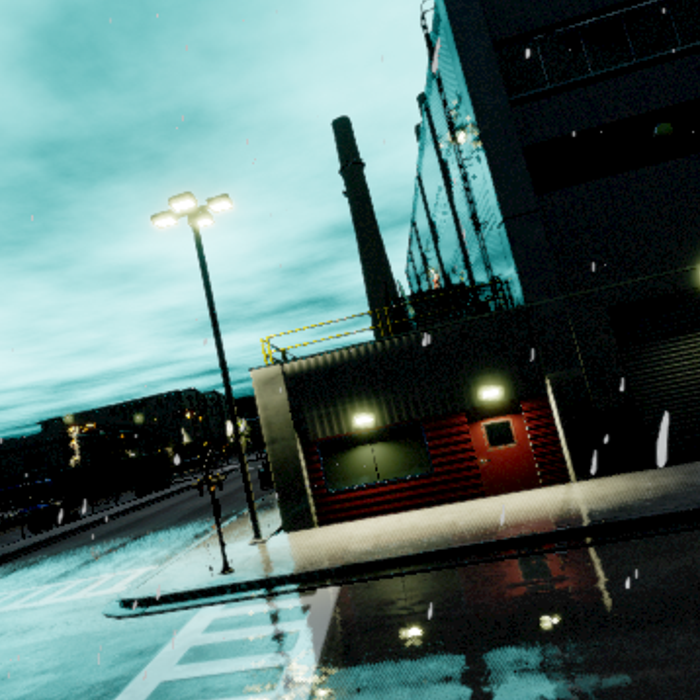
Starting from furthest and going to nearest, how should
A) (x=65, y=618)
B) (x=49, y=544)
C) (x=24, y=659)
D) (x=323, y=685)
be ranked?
(x=49, y=544) > (x=65, y=618) > (x=24, y=659) > (x=323, y=685)

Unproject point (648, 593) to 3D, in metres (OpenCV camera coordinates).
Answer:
(3.95, 3.35, 9.29)

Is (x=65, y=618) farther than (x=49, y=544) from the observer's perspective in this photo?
No

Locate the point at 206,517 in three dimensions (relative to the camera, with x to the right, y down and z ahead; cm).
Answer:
(-688, 795, 2856)

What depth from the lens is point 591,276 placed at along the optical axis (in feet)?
60.8

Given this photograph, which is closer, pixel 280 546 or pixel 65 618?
pixel 65 618

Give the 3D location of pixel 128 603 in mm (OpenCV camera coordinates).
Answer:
(-4895, 5588, 13005)

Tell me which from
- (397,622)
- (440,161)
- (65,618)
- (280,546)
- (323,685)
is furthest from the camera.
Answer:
(440,161)

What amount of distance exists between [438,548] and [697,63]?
1521cm

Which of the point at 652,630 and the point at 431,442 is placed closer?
the point at 652,630

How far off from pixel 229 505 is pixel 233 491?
339 inches

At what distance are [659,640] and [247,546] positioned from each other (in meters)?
11.5

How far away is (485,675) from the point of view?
7.40m

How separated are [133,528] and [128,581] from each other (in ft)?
45.9

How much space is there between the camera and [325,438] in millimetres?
18479

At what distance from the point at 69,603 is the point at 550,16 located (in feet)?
68.7

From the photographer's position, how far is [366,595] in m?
11.4

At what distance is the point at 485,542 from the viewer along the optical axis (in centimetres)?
1266

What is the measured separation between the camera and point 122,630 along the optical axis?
11645 millimetres

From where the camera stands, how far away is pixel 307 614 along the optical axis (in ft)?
35.3

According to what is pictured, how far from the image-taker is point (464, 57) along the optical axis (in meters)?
19.1

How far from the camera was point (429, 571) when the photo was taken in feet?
40.2

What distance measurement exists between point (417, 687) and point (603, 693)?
6.26 feet
